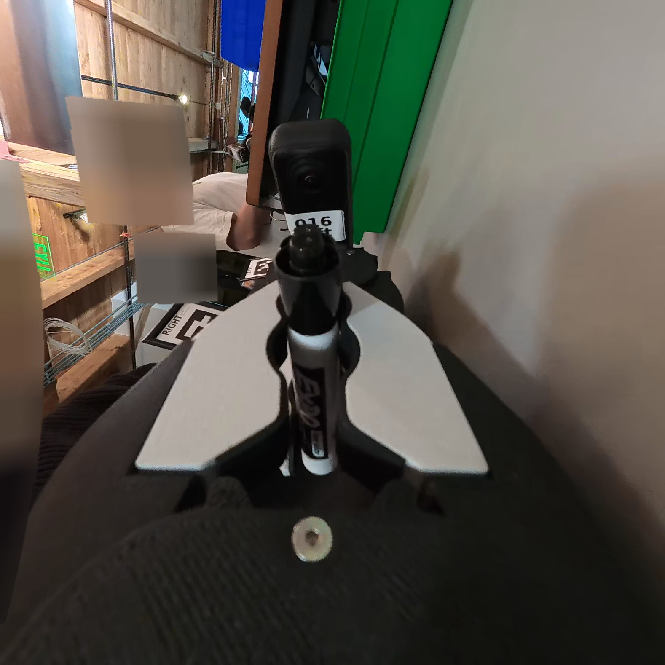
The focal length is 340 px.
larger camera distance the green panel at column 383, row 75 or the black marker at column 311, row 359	the green panel
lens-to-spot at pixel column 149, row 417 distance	2.9 in
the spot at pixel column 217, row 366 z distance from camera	3.4 in
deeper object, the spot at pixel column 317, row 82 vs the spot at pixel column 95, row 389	the spot at pixel column 317, row 82
